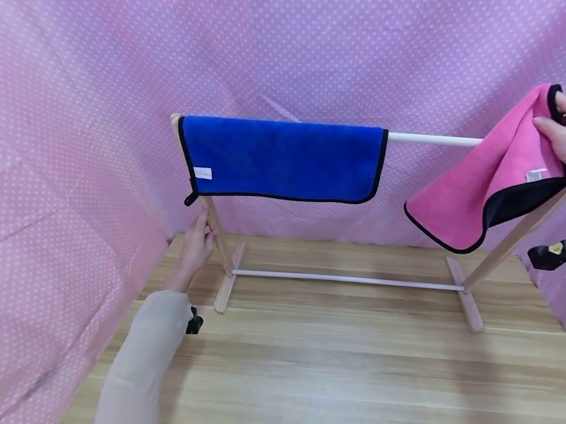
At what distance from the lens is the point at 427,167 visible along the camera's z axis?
526 mm

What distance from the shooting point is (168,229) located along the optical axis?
81.0 centimetres

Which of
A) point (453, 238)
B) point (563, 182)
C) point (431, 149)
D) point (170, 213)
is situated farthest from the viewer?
point (170, 213)

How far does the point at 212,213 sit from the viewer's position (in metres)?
0.544

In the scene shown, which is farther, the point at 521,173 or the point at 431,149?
the point at 431,149

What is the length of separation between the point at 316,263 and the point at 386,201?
26.4 centimetres

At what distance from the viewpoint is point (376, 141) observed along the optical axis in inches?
14.39

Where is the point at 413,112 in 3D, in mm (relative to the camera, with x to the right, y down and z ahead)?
(239, -204, 479)

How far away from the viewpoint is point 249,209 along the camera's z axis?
0.732m

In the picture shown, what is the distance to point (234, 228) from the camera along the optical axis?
0.823 metres

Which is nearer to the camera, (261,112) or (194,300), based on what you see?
(261,112)

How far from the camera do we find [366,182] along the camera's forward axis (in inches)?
16.02

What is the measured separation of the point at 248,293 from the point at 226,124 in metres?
0.454

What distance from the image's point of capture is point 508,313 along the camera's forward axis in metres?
0.592

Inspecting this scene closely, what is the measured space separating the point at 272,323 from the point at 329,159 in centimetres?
43.0

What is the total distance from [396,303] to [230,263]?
41.6cm

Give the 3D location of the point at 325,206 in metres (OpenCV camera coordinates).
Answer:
(0.110, -0.016, 0.690)

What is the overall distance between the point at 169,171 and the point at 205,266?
11.02 inches

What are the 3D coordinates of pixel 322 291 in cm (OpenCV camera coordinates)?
(9.9, 22.0, 67.0)

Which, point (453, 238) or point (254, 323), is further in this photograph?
point (254, 323)

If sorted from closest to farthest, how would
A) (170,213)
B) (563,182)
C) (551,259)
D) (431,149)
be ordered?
(551,259) < (563,182) < (431,149) < (170,213)

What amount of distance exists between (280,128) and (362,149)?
0.391 ft

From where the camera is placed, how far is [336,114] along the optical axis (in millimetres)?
497
